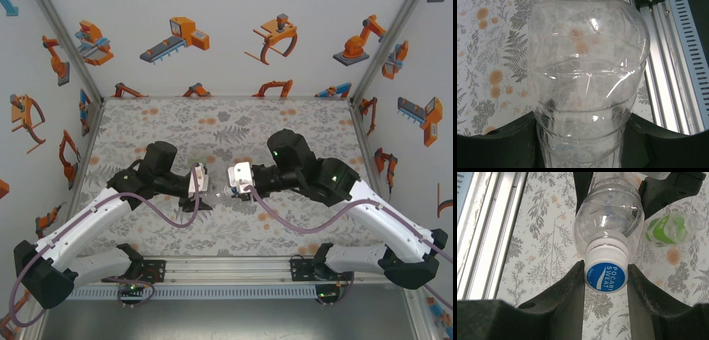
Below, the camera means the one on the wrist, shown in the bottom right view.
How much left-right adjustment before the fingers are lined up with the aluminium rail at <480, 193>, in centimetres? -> left: 24.7
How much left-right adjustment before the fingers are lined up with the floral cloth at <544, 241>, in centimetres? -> left: 13.2
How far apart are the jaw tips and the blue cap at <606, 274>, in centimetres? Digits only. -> 1.6
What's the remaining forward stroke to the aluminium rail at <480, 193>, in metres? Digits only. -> 0.244
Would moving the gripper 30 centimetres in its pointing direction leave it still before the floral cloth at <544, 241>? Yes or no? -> No.
